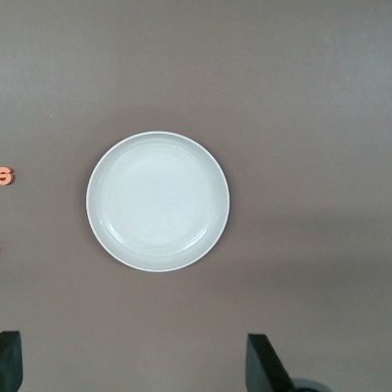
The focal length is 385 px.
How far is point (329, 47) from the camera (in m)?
0.514
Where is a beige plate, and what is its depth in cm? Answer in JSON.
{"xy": [158, 201], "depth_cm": 55.1}
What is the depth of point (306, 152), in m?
0.541
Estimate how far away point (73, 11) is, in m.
0.506
